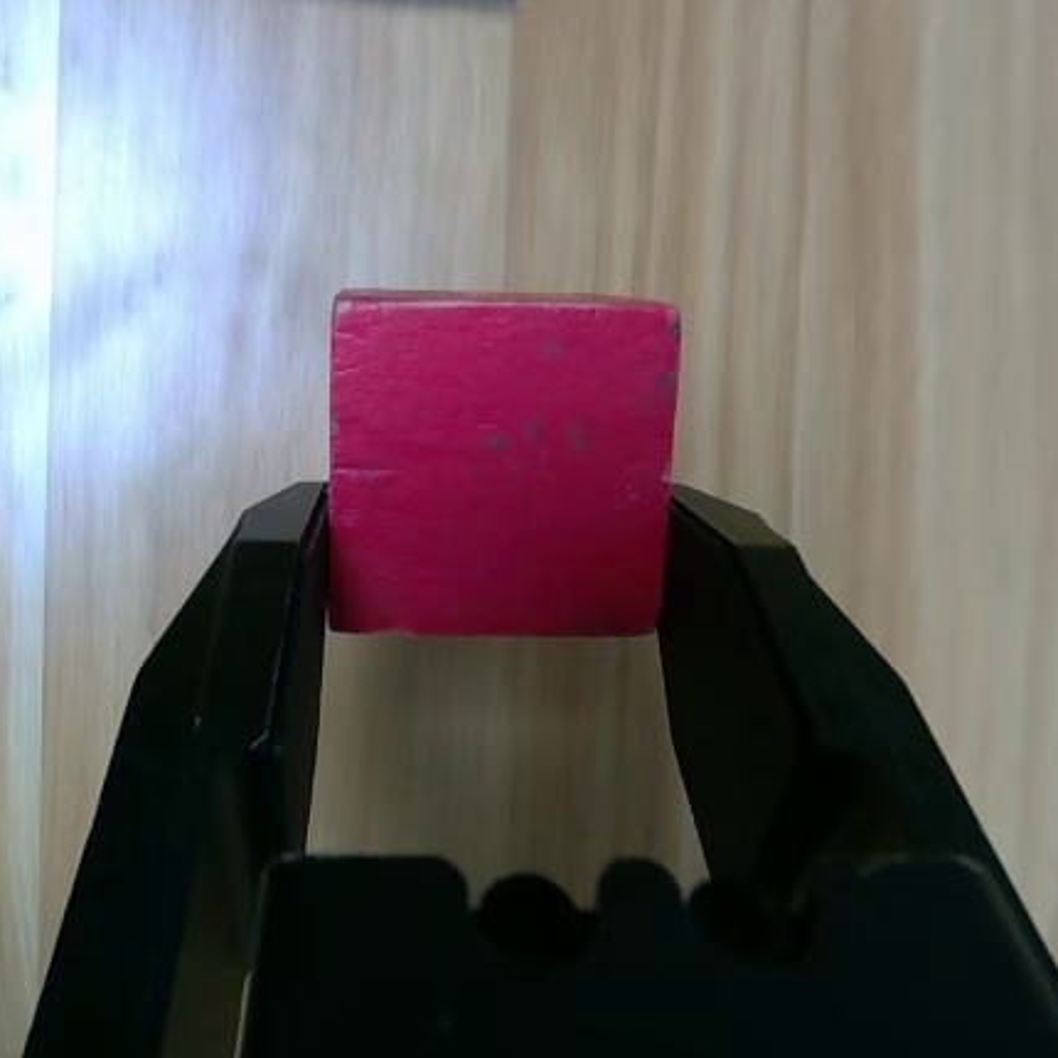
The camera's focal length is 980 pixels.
How wide is the bright red cube where the fingers would close on it? Answer in a sentence.
=> I'd estimate 40 millimeters.
